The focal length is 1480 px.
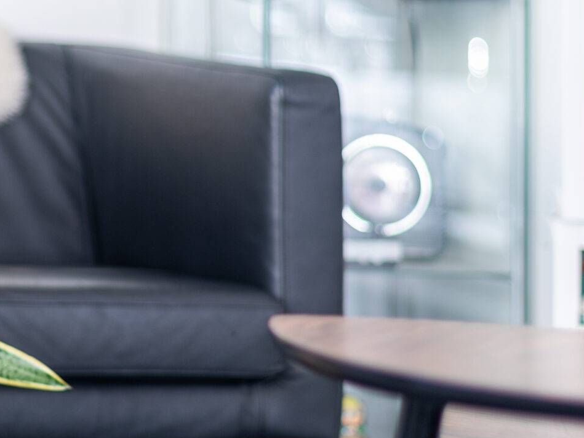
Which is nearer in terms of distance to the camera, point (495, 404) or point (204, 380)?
point (495, 404)

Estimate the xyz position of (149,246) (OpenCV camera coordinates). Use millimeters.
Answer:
(-206, 41, 2142)

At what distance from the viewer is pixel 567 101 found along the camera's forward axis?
2.27 m

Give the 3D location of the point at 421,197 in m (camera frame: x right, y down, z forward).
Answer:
(0.21, -0.04, 2.40)

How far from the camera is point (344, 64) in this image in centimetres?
237

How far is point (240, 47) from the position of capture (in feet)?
7.82

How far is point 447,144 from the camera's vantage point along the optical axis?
2.40 metres

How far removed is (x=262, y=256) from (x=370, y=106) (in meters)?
0.59

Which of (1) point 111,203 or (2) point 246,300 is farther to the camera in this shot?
(1) point 111,203

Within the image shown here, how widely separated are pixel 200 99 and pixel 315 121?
198mm

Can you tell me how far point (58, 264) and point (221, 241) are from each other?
466 mm

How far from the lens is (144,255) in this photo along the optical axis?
7.09ft

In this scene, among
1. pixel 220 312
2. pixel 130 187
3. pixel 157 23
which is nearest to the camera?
pixel 220 312

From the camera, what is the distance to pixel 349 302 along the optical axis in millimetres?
2406

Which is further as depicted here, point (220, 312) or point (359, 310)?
point (359, 310)

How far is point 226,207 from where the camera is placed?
1.93 meters

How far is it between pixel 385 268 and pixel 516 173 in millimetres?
252

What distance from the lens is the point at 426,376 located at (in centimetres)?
70

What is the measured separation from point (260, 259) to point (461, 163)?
0.63 meters

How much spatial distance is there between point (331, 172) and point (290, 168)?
58 millimetres

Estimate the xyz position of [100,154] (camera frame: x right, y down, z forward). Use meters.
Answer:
(-0.30, -0.10, 2.32)

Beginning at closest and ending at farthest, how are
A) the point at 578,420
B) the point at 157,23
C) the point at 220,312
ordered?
the point at 578,420 < the point at 220,312 < the point at 157,23

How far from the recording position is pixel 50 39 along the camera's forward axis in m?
2.65
